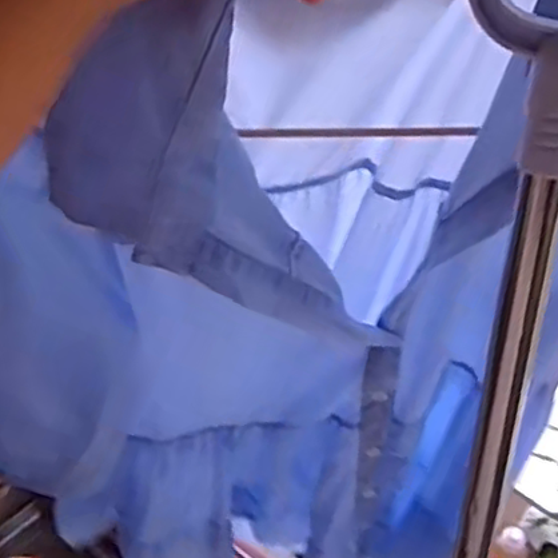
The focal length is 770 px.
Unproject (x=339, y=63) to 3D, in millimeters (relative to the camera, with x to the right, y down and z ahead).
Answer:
(25, -89, 330)

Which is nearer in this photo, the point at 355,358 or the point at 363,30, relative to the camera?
the point at 363,30

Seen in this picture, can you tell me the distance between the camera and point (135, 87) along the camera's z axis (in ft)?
0.943

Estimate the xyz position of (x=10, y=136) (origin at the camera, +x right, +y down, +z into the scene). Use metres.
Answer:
(-0.086, -0.045, 0.248)

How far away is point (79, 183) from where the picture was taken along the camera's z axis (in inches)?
12.64

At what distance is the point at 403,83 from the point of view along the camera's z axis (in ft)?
1.133

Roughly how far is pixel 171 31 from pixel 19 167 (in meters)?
0.106

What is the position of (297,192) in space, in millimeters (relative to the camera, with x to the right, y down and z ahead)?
(9, -45, 412)

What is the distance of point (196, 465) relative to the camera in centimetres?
62.5

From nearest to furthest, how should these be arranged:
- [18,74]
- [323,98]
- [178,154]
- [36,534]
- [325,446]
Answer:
[18,74] < [178,154] < [323,98] < [325,446] < [36,534]

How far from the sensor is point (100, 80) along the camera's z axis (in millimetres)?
287

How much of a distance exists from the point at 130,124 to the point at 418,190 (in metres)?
0.160

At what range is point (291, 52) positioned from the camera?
0.313 meters

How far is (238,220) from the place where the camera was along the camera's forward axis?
347 millimetres

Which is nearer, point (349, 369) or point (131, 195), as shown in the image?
point (131, 195)

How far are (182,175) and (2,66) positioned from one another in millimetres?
101

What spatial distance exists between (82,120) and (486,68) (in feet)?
0.542

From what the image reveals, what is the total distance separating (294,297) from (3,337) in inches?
5.81

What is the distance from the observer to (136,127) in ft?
0.978

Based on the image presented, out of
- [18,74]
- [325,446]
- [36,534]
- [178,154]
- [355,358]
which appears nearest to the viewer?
[18,74]

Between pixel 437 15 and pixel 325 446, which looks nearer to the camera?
pixel 437 15

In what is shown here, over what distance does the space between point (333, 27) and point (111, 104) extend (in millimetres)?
90

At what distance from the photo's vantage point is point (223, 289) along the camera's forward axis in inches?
14.11
